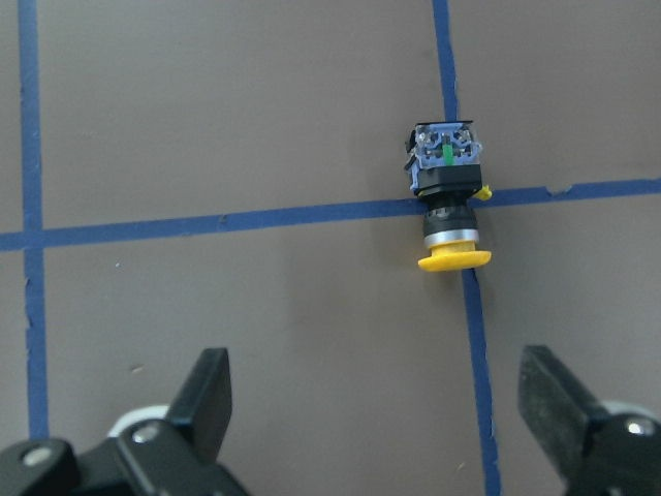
Relative to the camera, the surface at (32,408) is deeper than the surface at (65,464) by 6.1 inches.
The depth of the surface at (623,353) is 11.3 inches.
Relative to the camera, the surface at (116,255) sits at a depth of 10.3 inches.
The surface at (68,188) lies at roughly 10.3 inches from the camera.
